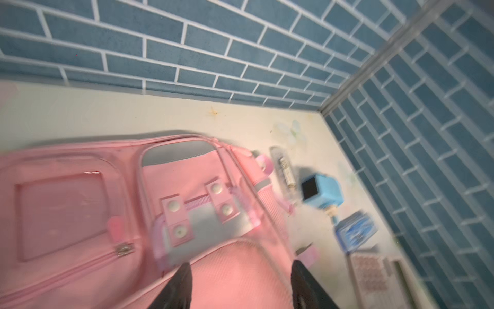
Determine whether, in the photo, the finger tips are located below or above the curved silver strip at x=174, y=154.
Below.
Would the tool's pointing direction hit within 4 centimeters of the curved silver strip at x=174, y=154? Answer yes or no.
No.
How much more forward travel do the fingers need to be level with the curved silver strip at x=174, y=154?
8.0 inches.
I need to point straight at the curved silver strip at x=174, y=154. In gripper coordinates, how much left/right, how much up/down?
4.2 inches left / 0.8 inches down.
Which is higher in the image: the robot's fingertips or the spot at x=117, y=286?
The robot's fingertips.
